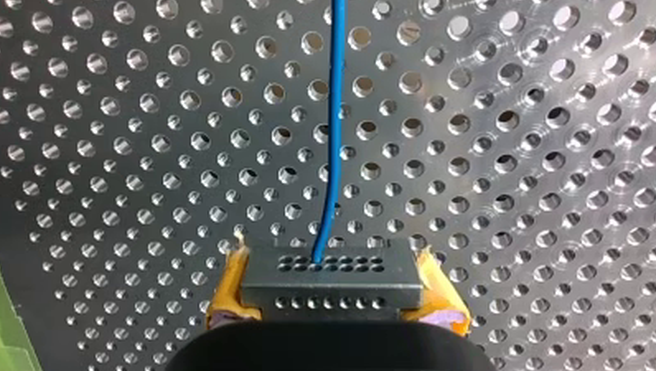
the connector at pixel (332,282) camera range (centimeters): 11.2
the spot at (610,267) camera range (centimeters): 24.1
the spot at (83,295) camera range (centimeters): 29.3
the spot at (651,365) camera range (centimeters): 26.4
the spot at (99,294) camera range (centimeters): 29.1
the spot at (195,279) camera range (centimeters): 27.8
